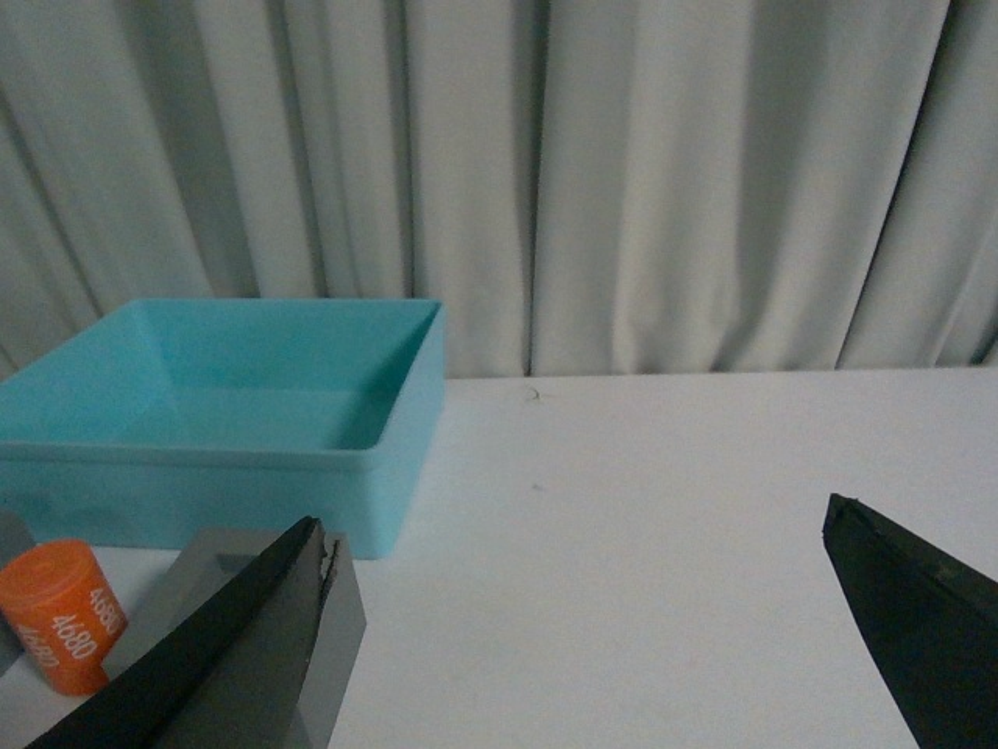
If the cylinder at [61, 614] and the square-hole cube at [342, 635] swapped places, would the cylinder at [61, 614] end up farther right in the picture? yes
To push the cylinder at [61, 614] closer to the square-hole cube at [342, 635], which way in the camera image should the gripper shove it, right or left? right
